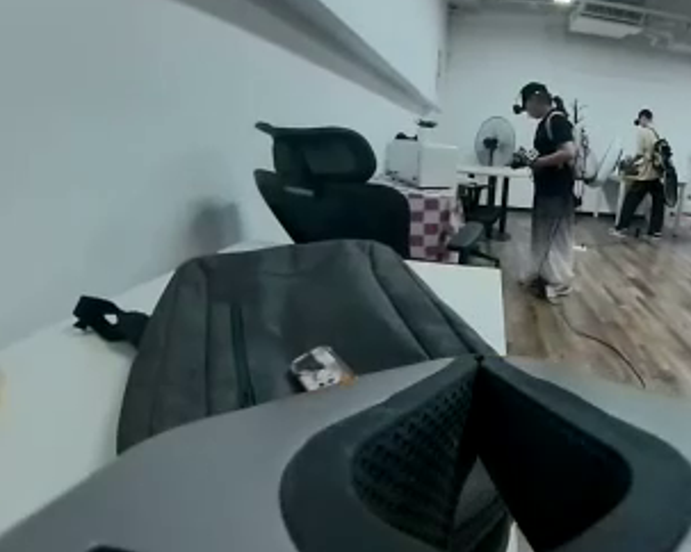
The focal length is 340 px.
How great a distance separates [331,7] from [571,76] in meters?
4.217

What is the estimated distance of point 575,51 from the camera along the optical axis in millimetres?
3252

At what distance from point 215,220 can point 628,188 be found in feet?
13.940

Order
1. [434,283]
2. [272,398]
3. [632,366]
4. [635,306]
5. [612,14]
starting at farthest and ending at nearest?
[612,14] → [635,306] → [632,366] → [434,283] → [272,398]

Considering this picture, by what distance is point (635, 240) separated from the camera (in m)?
2.931

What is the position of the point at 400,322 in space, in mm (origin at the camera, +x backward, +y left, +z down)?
(-382, -57, 52)

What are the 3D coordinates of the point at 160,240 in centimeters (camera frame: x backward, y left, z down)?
(-86.3, 45.3, -6.9)

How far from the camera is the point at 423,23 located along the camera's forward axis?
2480mm

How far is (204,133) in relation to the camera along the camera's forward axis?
915 mm

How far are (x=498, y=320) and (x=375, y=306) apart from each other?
0.217 m

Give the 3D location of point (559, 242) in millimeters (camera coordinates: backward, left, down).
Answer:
(-1860, -1313, -160)

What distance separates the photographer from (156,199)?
0.821 meters

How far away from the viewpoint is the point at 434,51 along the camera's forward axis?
10.568 feet

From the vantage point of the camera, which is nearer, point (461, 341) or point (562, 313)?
point (461, 341)

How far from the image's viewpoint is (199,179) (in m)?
0.941

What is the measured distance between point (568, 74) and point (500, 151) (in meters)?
1.555

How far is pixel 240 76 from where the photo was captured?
3.199ft

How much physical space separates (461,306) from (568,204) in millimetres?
1748

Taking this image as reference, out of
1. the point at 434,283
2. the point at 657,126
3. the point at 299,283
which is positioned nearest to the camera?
the point at 299,283

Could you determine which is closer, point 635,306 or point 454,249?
point 454,249

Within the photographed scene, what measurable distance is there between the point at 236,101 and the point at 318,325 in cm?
87.2

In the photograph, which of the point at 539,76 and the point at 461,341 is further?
the point at 539,76

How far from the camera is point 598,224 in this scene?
140.41 inches
